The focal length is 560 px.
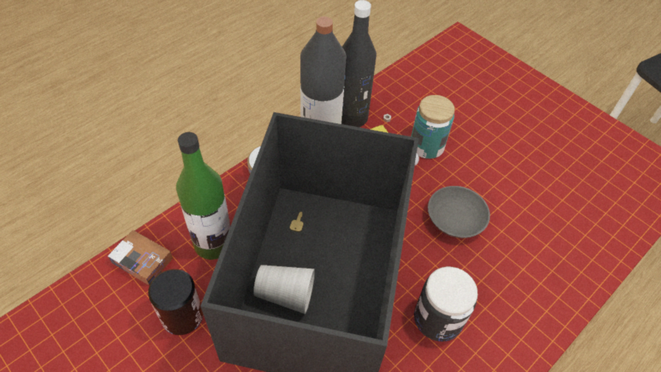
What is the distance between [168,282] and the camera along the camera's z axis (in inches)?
35.97

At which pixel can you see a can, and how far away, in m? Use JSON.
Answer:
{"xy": [175, 301], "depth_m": 0.894}

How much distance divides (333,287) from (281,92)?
1.564m

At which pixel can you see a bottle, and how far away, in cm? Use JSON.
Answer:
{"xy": [322, 74], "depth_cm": 105.4}

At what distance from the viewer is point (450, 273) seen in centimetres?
93.2

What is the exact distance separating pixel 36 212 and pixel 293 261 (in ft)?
4.603

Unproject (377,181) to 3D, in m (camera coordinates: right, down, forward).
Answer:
(0.090, -0.008, 1.084)

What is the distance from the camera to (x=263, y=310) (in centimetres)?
100.5

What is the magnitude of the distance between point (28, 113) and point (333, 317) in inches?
75.30

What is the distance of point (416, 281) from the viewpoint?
1054 mm

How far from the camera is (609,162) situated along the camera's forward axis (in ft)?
4.093

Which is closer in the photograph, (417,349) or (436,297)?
(436,297)

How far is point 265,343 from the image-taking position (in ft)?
2.745

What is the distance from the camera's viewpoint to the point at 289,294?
3.135 feet

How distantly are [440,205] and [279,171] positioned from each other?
0.333 m

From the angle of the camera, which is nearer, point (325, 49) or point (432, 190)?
point (325, 49)

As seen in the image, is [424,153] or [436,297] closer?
[436,297]

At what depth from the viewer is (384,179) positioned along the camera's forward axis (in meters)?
1.074

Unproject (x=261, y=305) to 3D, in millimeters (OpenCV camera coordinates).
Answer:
(-124, 215, 1010)

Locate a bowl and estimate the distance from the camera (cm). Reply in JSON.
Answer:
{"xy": [459, 212], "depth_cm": 114.8}
